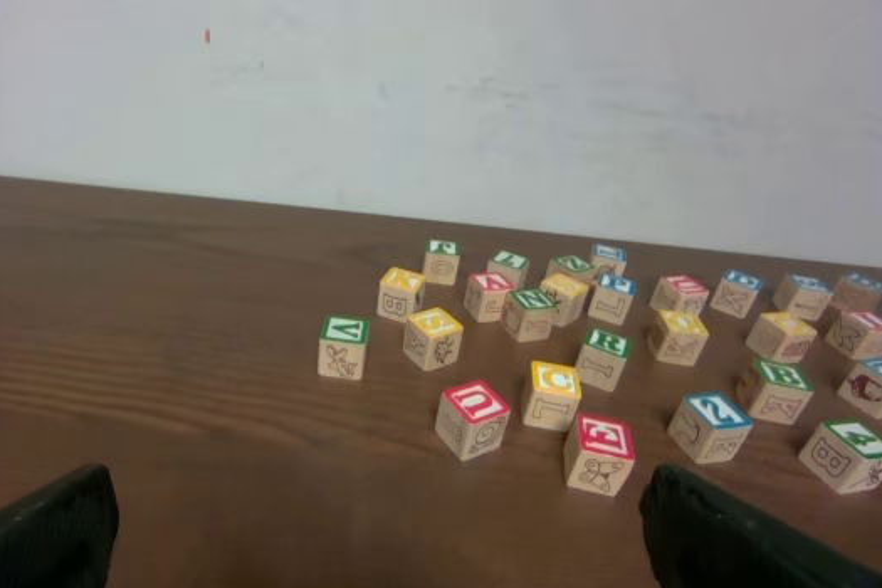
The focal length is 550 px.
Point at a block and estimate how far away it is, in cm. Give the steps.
Location: (847, 454)
Edge pixels: (829, 485), (868, 429)
Size in pixels = √((868 - 829)² + (485 - 429)²) = 68 px
Actual size ≈ 4.0 cm
Depth = focal length × actual size / size in pixels = 550 × 4.0 / 68 = 32.4 cm
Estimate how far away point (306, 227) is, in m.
0.569
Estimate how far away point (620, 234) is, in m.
0.617
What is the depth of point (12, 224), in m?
0.519
